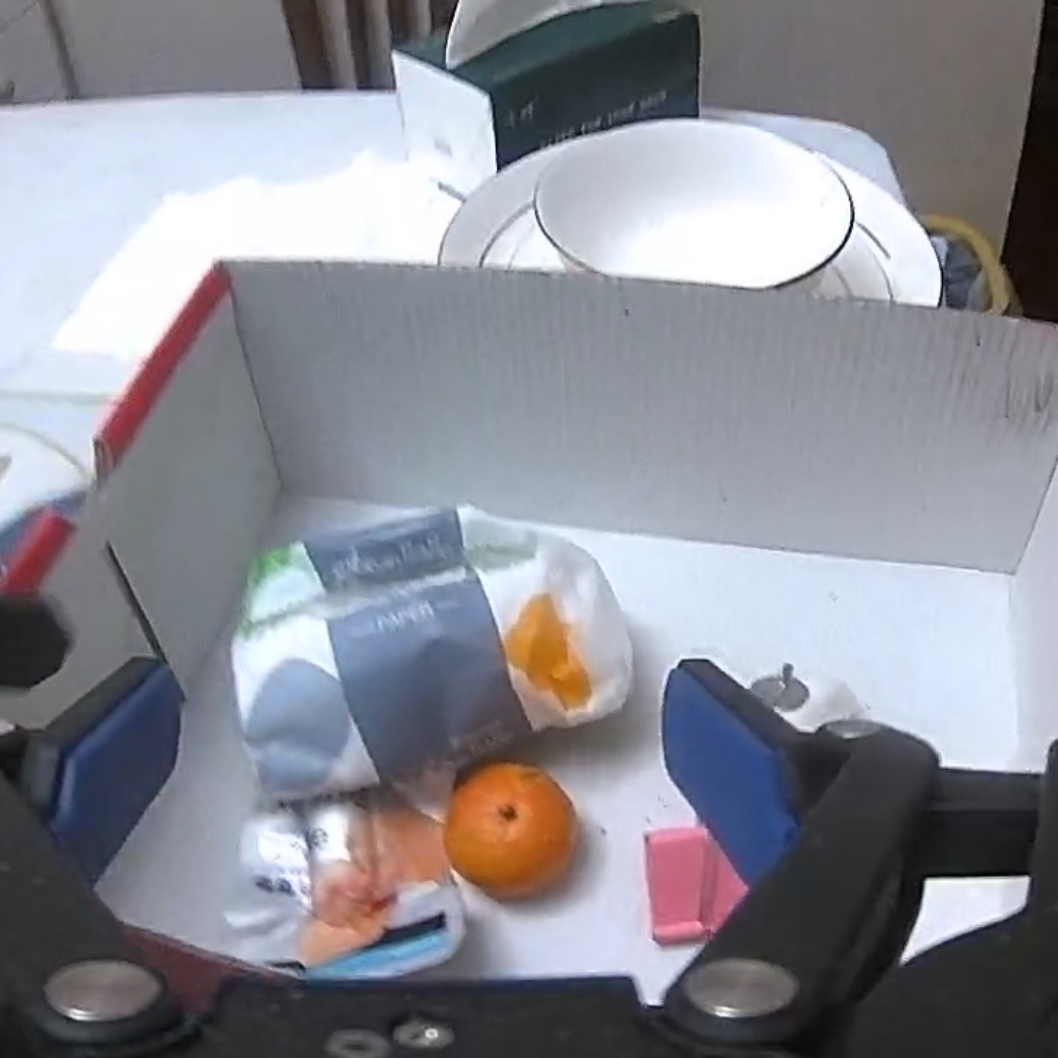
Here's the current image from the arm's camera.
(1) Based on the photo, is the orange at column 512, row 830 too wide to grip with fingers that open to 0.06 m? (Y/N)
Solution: N.
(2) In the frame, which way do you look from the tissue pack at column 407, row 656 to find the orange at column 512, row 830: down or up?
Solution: Down.
